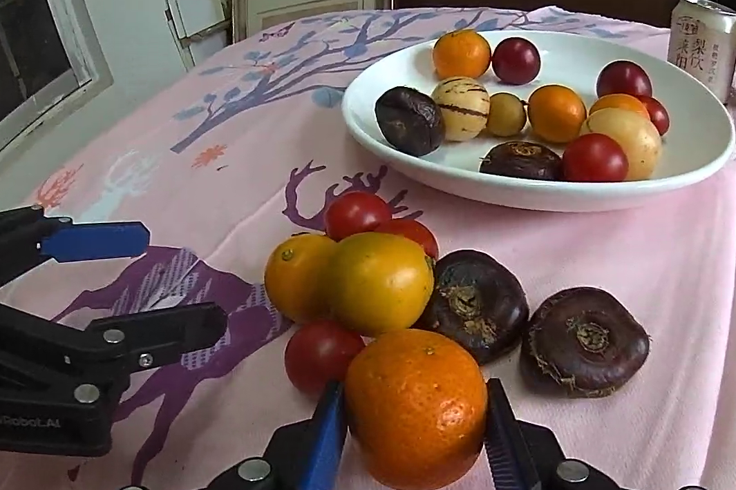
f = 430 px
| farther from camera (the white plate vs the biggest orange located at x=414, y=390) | white plate |
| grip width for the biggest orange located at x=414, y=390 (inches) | 1.4 |
